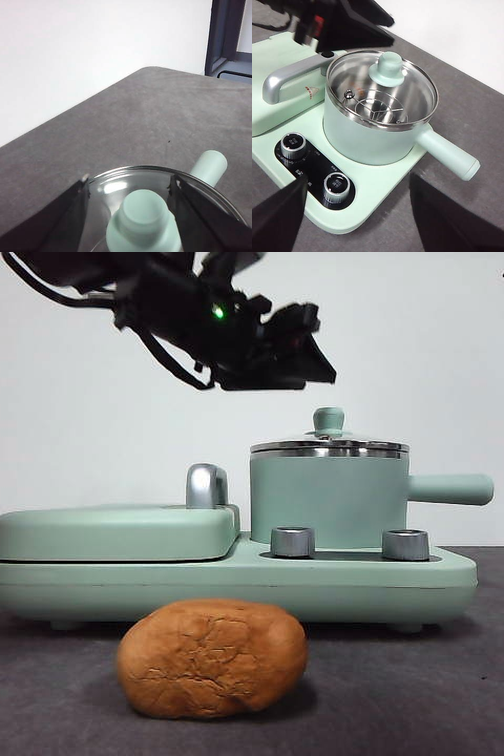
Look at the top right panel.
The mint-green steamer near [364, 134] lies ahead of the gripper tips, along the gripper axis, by 16.7 centimeters.
